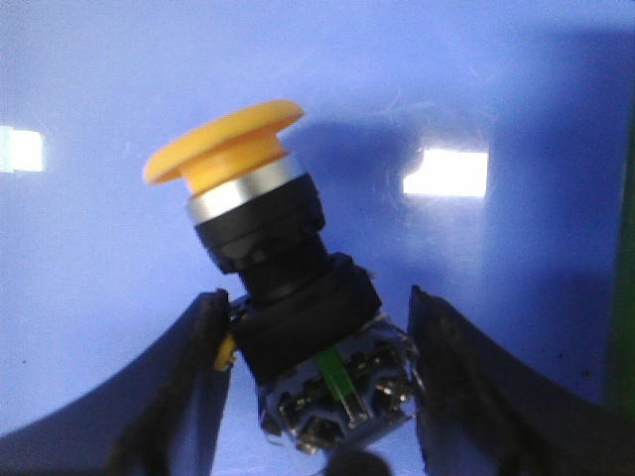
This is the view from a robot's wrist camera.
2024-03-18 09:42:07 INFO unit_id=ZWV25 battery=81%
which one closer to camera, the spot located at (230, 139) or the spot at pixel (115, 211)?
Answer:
spot located at (230, 139)
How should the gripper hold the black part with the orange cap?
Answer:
Grip it firmly by its black body and avoid pushing on the orange cap.
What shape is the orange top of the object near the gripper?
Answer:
It is a round, flat disc with a mushroom-like look.
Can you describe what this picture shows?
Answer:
A black part with an orange cap and a silver-coloured ring is between two dark gripper fingers, above a shiny blue surface with bright reflections and a green strip at the right edge.
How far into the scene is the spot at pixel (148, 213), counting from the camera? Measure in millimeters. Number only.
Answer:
166
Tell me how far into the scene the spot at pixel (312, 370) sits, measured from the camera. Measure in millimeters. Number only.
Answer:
104
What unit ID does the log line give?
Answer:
The unit ID is ZWV25.
